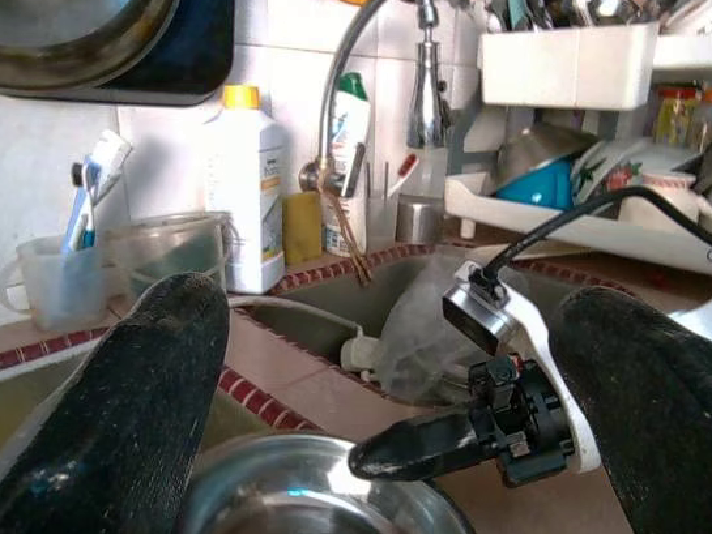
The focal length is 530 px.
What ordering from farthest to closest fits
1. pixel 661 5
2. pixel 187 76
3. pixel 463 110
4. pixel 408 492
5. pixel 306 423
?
pixel 463 110
pixel 661 5
pixel 187 76
pixel 306 423
pixel 408 492

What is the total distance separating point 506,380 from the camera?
0.25 meters

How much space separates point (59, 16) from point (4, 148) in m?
0.14

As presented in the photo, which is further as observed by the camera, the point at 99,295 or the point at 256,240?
the point at 256,240

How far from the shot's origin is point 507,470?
0.25 metres

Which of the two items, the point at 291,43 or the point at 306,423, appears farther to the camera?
the point at 291,43

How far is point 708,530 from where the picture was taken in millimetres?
64

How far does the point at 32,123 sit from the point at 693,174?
79.1 centimetres

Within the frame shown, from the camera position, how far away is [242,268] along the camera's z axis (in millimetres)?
589

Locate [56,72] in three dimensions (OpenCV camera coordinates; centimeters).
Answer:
(-25.7, -16.7, 44.4)

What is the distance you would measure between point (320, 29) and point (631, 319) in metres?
0.71

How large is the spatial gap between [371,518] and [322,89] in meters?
0.60

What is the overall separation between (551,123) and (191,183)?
0.65 m

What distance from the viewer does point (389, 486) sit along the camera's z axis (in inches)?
10.78

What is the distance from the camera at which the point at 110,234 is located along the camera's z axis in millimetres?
489

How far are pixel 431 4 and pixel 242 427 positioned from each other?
1.551 ft

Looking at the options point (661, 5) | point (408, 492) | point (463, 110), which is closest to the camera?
point (408, 492)

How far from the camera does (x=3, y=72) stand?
422mm

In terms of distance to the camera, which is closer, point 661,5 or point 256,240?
point 256,240

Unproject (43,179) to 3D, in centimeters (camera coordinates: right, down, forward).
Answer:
(-30.4, -8.5, 50.3)

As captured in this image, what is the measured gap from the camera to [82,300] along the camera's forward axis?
493 mm

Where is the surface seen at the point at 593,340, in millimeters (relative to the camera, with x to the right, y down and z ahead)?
(41, 13, 89)

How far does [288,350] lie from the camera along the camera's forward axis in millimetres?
481
